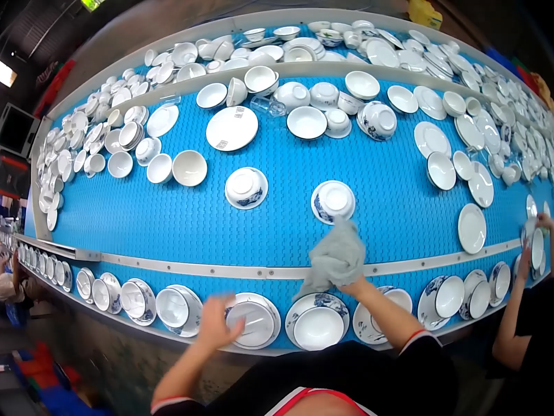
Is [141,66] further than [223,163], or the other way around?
[141,66]

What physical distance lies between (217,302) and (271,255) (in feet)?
0.655

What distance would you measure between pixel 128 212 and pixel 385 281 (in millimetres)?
825

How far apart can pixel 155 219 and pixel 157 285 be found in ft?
0.676

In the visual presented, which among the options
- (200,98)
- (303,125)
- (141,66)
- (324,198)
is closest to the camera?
(324,198)

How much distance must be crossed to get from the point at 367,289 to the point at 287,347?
269 millimetres

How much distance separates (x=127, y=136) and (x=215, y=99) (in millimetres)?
350

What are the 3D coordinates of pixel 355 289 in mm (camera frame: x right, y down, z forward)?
(146, 147, 355)

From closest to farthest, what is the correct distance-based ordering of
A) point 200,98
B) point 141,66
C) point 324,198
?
point 324,198, point 200,98, point 141,66

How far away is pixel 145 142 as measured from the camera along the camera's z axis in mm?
608

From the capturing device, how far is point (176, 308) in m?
0.488

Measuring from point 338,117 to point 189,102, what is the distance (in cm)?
52.1

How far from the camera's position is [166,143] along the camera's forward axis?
0.643 metres

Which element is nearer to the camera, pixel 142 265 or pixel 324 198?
pixel 324 198

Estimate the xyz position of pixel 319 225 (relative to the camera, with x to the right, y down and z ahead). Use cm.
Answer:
(10.5, 4.4, 52.7)

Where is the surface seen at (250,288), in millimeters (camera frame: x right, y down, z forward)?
(-64, 204, 514)

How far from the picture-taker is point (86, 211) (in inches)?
25.78

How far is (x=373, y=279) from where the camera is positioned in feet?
1.586

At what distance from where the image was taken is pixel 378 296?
1.154 feet

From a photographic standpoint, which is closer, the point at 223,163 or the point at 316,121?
the point at 316,121

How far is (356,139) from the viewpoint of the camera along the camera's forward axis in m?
0.566

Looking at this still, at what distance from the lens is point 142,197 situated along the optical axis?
614 mm

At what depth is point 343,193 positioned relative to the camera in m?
0.493
